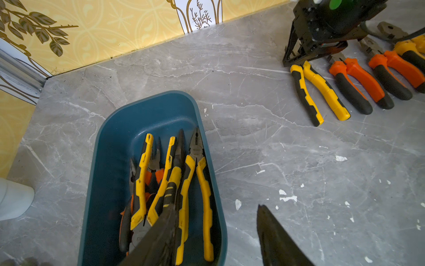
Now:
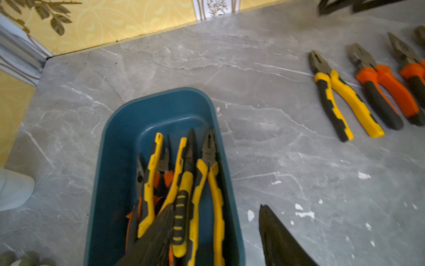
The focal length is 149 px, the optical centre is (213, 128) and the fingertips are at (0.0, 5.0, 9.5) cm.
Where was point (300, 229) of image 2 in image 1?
[284, 213]
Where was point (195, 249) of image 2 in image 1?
[185, 236]
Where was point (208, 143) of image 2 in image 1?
[196, 140]
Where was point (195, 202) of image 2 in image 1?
[183, 193]
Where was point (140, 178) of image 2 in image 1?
[133, 178]
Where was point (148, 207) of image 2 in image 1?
[140, 201]
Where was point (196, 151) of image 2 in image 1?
[184, 148]
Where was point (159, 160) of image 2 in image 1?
[151, 159]
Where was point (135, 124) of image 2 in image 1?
[127, 129]
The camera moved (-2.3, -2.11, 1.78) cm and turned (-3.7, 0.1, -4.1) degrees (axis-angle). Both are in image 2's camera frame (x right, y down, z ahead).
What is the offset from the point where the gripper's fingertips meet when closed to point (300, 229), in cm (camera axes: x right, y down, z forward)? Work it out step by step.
Same point in image 1: (284, 213)
Lens distortion: small
With the camera's turn undone = (284, 213) rotated by (3.7, -0.1, 4.1) degrees = (276, 205)
Disparity in x = 276 − 300 = -24 px
Pixels from centre = 276 − 213 = 63 px
Depth = (focal length × move right − pixels from centre × move ahead) / disparity = (149 × (-2.3) − 63 × 1.78) / (-24) = (-342.7 − 112.14) / (-24) = -454.84 / (-24) = 19.0 cm
Right of the camera ≈ 11.1 cm
Down from the camera ≈ 12.1 cm
From the fingertips = (right, down, depth) − fingertips = (11.1, 12.1, 19.0) − (0.0, 5.0, 9.5) = (11.1, 7.1, 9.5) cm
Would closing now pinch that exact spot? no
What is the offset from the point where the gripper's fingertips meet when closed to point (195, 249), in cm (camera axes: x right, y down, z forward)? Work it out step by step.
Same point in image 1: (185, 236)
Lens distortion: small
With the camera's turn undone = (185, 236) rotated by (3.7, -0.1, 4.1) degrees = (179, 220)
Disparity in y = 220 − 249 = -29 px
Pixels from centre = 220 − 128 = 92 px
Depth = (focal length × move down − pixels from centre × move ahead) / disparity = (149 × (-2.11) − 92 × 1.78) / (-29) = (-314.39 − 163.76) / (-29) = -478.15 / (-29) = 16.5 cm
Right of the camera ≈ -2.0 cm
Down from the camera ≈ 12.5 cm
From the fingertips = (right, down, depth) − fingertips = (-2.0, 12.5, 16.5) − (0.0, 5.0, 9.5) = (-2.0, 7.5, 7.0) cm
Would closing now pinch that exact spot? no
